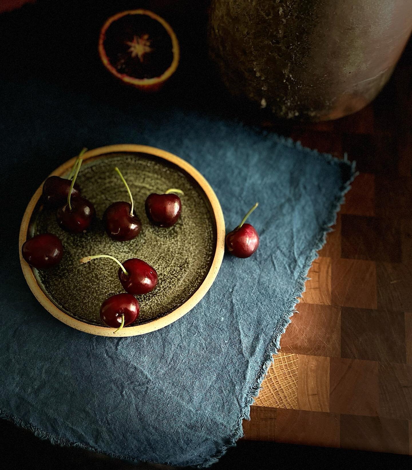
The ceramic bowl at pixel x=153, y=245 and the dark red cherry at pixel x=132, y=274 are 1.4 in apart.
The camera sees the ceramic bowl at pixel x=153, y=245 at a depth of 17.6 in.
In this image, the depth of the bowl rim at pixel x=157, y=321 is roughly 16.8 in.
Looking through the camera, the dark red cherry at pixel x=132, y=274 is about 16.5 in away.
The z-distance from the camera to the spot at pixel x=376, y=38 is 15.8 in.
